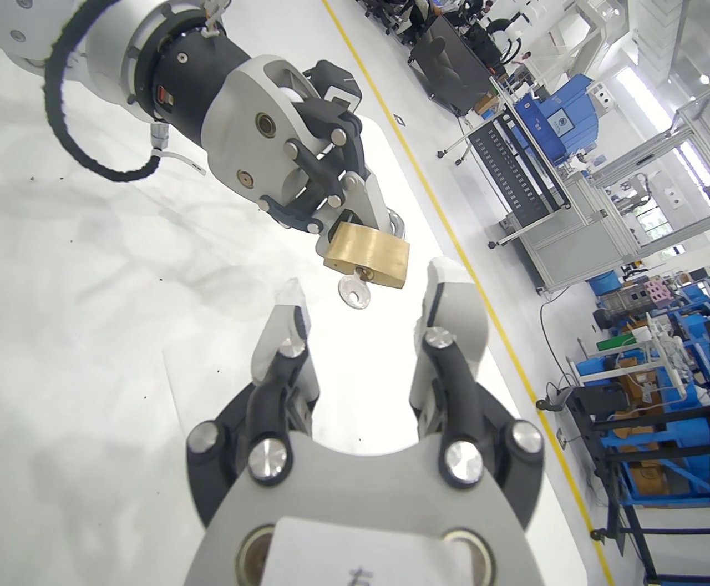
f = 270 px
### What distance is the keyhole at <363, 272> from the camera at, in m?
0.15 m.

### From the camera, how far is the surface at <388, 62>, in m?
3.12 m.

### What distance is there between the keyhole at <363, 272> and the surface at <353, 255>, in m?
0.01 m.

